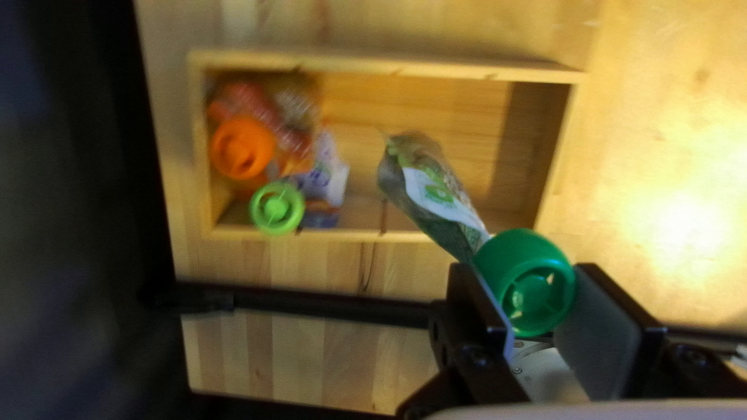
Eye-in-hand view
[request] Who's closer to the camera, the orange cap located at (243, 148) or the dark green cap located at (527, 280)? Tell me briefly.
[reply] That would be the dark green cap.
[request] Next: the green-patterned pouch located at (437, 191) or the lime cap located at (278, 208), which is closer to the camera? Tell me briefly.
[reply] The green-patterned pouch is the nearer one.
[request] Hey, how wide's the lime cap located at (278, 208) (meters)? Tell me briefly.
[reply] My estimate is 0.033 m.
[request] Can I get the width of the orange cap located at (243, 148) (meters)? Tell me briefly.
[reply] Somewhere near 0.032 m.
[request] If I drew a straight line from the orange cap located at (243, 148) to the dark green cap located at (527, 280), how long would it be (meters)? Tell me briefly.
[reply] ~0.169 m
